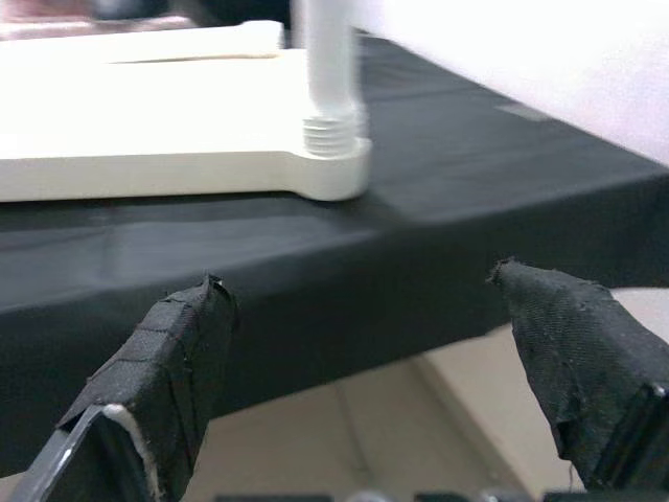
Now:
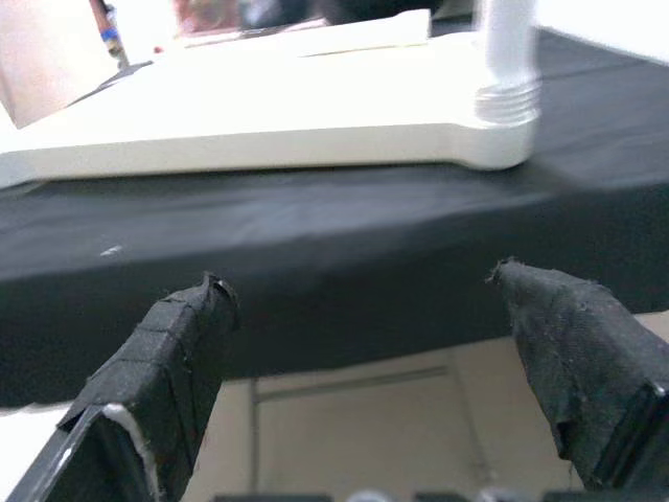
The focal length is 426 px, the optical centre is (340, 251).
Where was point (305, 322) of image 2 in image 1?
hidden
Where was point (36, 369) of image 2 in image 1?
out of view
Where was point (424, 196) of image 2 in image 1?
[250, 235]
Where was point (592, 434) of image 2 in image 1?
on the gripper
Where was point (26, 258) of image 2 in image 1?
out of view
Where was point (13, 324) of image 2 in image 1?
out of view
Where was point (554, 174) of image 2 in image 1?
[388, 206]
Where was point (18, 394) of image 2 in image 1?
out of view
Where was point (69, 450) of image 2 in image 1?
on the gripper
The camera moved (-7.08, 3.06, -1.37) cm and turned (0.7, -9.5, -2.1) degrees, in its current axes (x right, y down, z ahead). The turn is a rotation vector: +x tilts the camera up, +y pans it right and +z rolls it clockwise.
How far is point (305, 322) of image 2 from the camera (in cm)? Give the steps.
Match in image 1: hidden, so can't triangulate
Estimated depth ~ 29.3 cm
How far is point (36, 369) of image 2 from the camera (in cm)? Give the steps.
Match in image 1: out of view, so can't triangulate
Estimated depth ~ 29.5 cm
